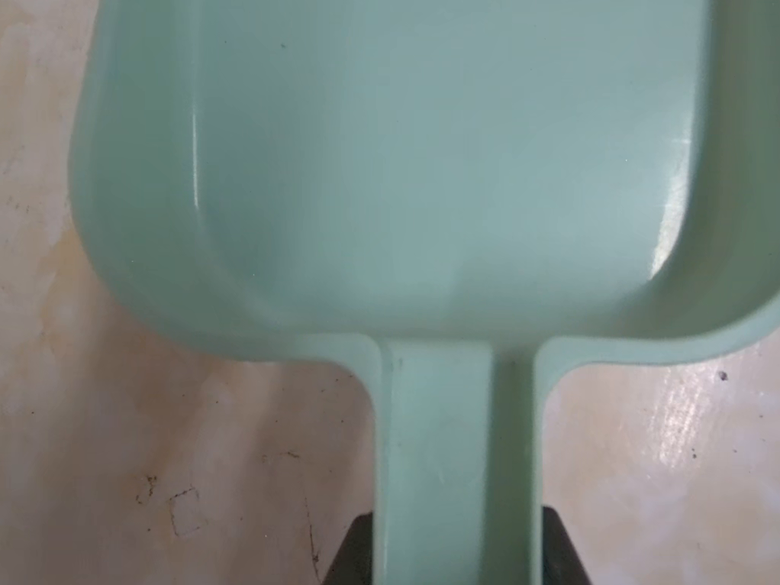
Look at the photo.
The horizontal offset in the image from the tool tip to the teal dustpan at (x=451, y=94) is 0.003 m right.
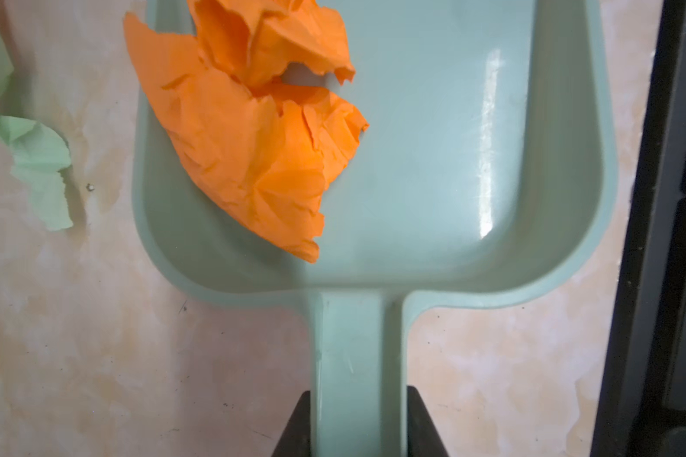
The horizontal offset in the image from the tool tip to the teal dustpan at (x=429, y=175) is 0.031 m right.
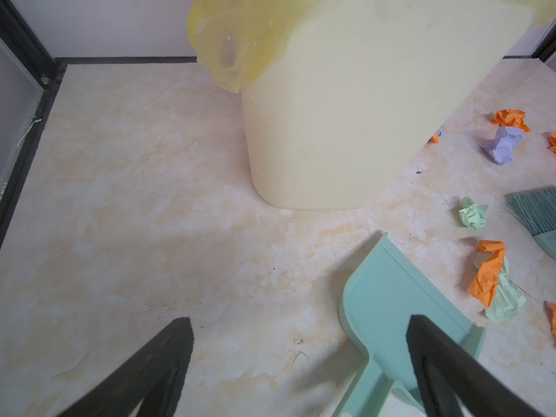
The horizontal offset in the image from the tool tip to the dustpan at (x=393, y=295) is 0.118 m right.
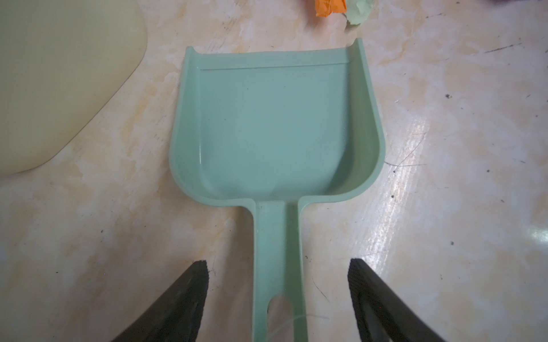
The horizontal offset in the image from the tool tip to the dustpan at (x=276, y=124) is 0.002 m right.
